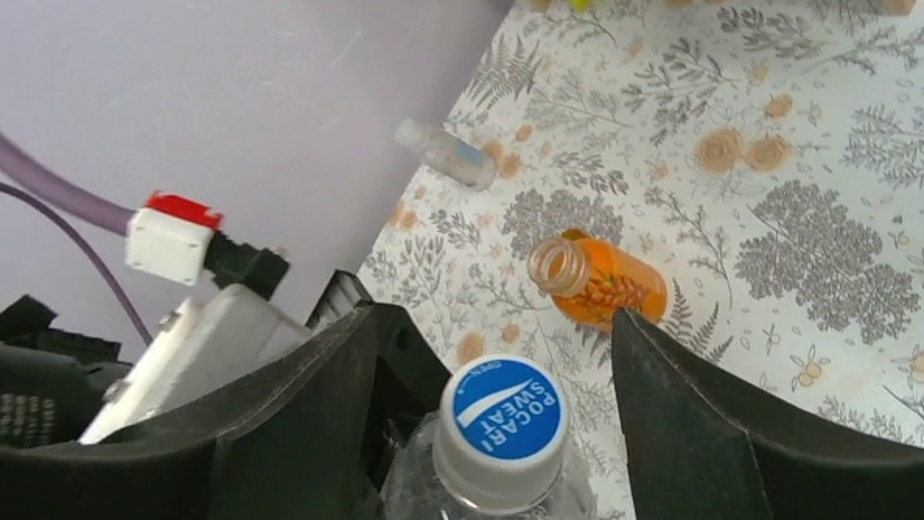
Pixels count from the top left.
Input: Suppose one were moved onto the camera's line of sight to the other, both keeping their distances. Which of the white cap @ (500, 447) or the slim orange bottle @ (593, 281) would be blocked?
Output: the slim orange bottle
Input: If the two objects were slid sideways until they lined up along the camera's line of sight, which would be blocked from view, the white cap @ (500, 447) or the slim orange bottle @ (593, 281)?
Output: the slim orange bottle
